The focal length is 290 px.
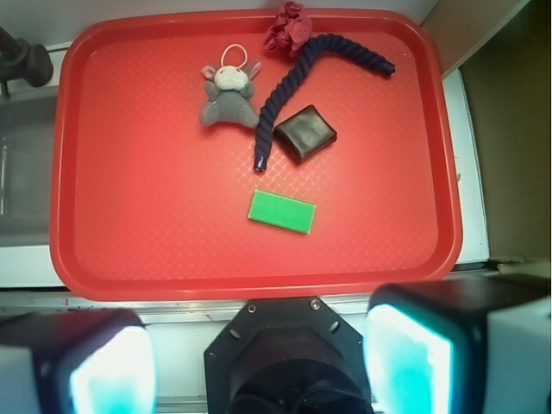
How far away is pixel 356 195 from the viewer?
0.950 feet

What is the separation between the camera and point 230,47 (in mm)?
299

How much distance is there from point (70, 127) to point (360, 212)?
0.311 metres

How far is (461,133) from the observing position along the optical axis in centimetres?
30.5

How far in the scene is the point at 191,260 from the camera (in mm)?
281

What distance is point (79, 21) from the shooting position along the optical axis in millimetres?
286

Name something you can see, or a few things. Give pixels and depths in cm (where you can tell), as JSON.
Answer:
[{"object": "grey plush mouse", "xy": [228, 96], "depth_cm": 26.8}, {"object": "dark blue rope", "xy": [297, 82]}, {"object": "green block", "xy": [282, 211], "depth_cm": 27.9}, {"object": "black block", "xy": [304, 133], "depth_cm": 27.4}, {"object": "big red tray", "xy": [173, 250], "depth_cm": 28.2}, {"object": "red paper", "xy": [289, 26], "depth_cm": 27.1}]

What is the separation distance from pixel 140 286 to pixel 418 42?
1.281ft

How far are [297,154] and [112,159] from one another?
0.617ft

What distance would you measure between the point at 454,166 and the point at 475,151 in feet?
0.169

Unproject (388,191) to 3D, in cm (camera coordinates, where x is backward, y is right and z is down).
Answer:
(-29.1, 13.1, -2.1)

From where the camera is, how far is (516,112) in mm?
254

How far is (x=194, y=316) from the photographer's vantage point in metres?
0.282

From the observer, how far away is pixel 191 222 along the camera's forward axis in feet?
0.932

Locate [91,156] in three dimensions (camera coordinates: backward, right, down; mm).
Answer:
(-287, -176, -57)
